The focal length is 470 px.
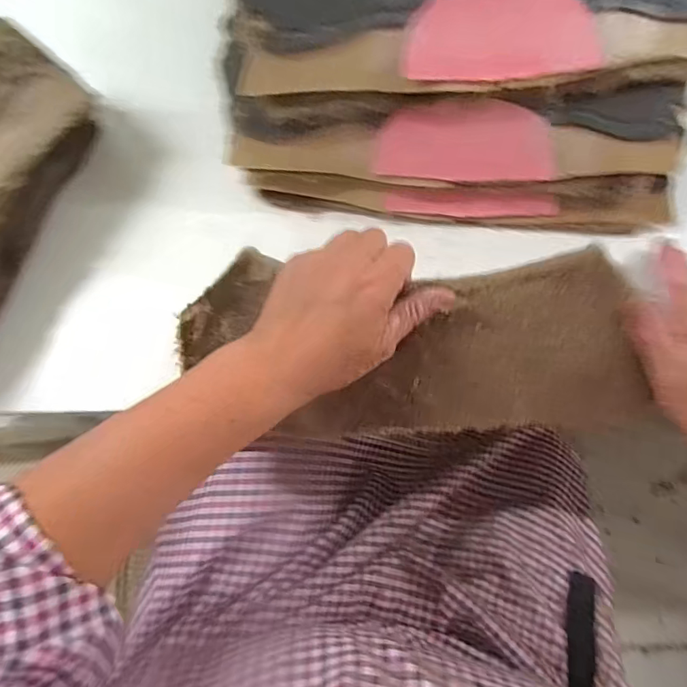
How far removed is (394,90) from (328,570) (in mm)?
391

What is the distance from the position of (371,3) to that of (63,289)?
0.329 m

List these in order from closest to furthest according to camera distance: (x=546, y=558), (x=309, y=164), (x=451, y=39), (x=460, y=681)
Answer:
(x=460, y=681) → (x=451, y=39) → (x=309, y=164) → (x=546, y=558)

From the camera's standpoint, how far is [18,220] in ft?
1.277

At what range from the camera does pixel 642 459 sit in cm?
98.8

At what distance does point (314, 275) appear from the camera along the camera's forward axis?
29.2 centimetres

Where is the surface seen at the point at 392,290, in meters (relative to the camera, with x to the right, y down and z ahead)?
(0.030, -0.033, 0.287)

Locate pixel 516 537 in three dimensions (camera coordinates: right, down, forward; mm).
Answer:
(181, 202, 492)

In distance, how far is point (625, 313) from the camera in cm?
32.5

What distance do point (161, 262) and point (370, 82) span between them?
0.226 metres

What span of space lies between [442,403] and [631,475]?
88.7cm

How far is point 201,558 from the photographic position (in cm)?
38.7

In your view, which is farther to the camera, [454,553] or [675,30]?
[454,553]

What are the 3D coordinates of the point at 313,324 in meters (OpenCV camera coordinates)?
(-0.018, -0.012, 0.280)

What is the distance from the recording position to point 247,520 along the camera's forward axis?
40.6cm

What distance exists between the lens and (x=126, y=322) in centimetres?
41.8

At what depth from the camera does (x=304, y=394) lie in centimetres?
28.7

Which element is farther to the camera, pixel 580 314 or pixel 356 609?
pixel 356 609

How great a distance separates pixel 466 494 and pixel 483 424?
0.232 m

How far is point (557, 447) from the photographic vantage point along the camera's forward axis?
1.862 feet

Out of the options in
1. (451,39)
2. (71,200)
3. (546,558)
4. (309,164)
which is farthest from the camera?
(546,558)

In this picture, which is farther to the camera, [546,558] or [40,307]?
[546,558]

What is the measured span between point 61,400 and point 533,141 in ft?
1.431
